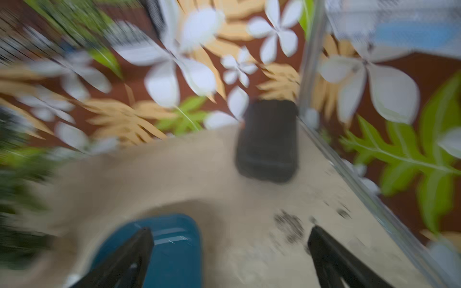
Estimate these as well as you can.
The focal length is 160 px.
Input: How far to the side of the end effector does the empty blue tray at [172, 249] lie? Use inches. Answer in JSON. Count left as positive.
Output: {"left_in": 4.2}
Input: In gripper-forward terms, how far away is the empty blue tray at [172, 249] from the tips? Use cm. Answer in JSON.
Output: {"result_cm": 11.8}
